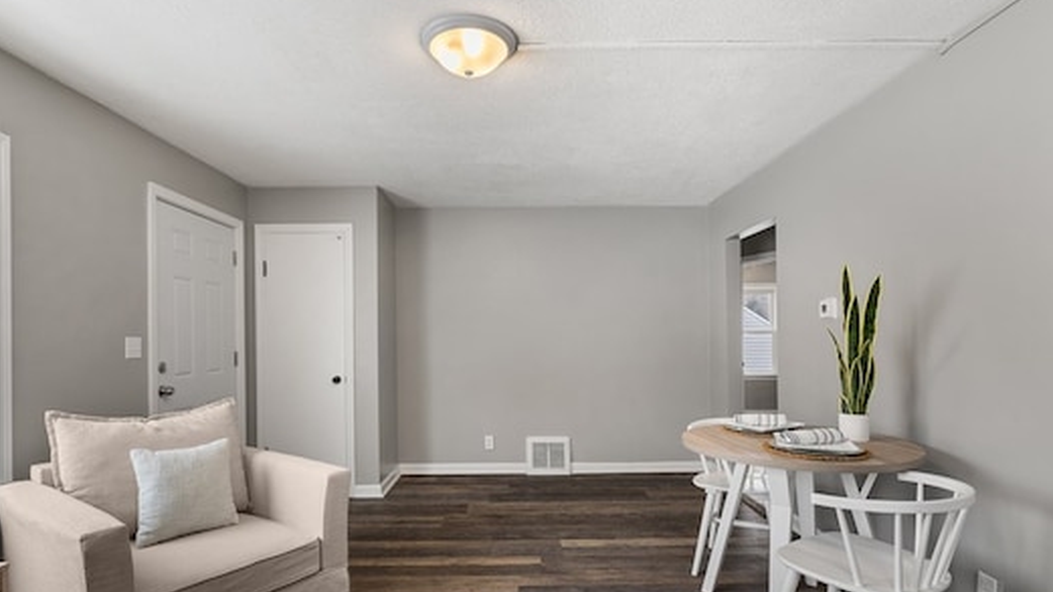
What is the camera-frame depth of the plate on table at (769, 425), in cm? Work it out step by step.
Opposite edges: (723, 424), (804, 424)
Real size across the line of sight ~ 37.4 cm
Size in pixels = 804 - 723 = 81 px
Focal length ~ 510 px
Depth = focal length * real size / size in pixels = 510 * 37.4 / 81 = 235.5 cm
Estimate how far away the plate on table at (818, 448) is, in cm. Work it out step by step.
Opposite edges: (771, 448), (866, 448)
Real size across the line of sight ~ 35.4 cm
Size in pixels = 866 - 771 = 95 px
Depth = focal length * real size / size in pixels = 510 * 35.4 / 95 = 190.0 cm
